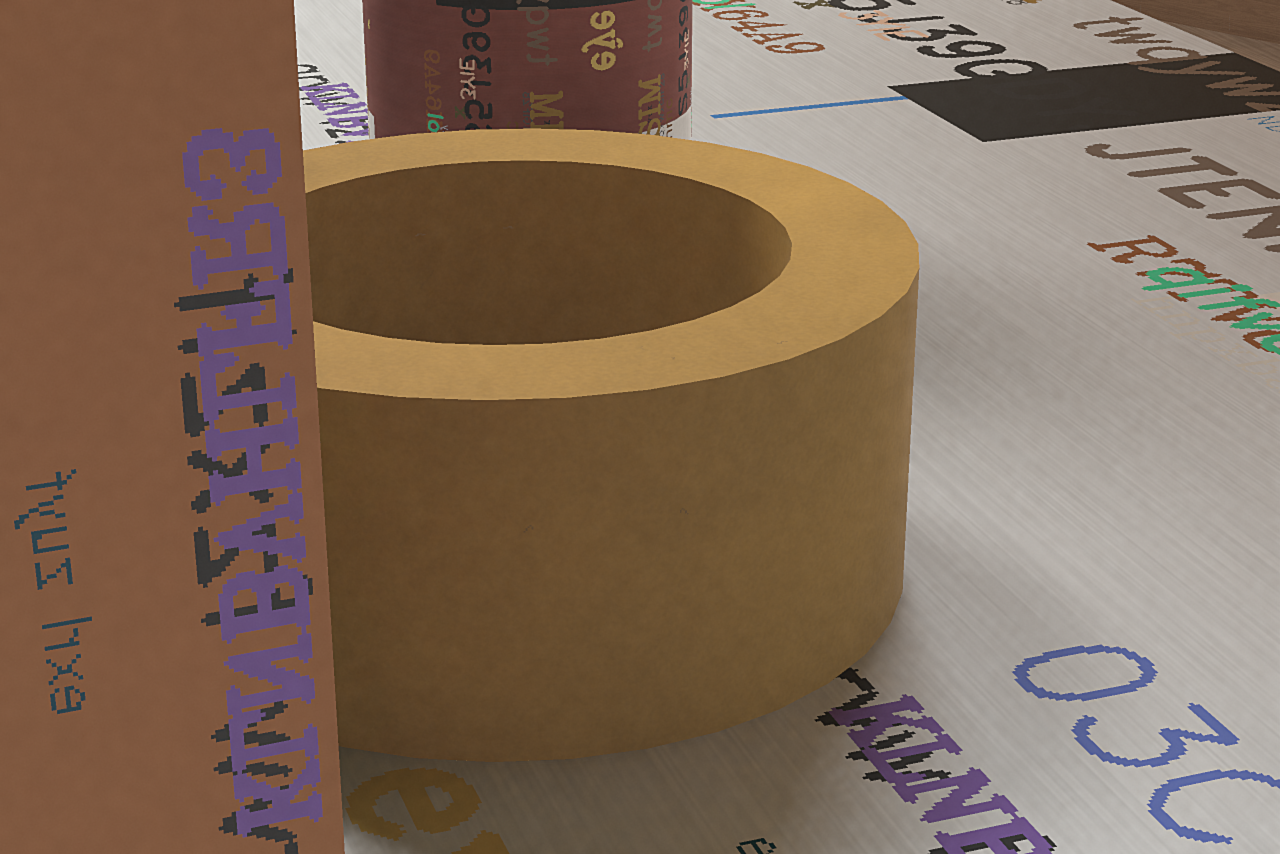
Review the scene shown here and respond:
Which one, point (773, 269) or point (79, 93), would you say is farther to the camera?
point (773, 269)

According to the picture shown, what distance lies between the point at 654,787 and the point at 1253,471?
131 millimetres

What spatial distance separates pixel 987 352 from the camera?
0.407m

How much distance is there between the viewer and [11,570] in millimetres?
171

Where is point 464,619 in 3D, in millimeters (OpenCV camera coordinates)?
(-21, 23, 275)

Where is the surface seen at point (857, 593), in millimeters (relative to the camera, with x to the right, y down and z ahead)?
(28, 22, 301)

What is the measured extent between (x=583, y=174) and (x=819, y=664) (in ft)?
0.299

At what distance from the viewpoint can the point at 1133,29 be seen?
2.044 ft

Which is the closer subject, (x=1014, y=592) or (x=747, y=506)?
(x=747, y=506)

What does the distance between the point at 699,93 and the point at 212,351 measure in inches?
15.86

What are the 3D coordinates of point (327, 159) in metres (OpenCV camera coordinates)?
(-0.047, -0.040, 0.349)

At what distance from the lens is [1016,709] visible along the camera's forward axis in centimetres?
29.4

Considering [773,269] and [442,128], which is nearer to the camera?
[773,269]

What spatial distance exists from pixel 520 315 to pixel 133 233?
19.4 cm

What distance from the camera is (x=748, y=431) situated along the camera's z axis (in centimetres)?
27.5

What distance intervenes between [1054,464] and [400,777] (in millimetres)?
131

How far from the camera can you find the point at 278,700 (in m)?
0.184

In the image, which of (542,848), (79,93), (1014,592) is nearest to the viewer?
(79,93)

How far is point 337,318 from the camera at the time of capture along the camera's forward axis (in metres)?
0.346

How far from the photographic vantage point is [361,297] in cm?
34.8

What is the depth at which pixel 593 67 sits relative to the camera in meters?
0.432

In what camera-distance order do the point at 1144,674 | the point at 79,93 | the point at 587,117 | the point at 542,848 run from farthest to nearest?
the point at 587,117
the point at 1144,674
the point at 542,848
the point at 79,93

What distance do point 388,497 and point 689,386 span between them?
37mm
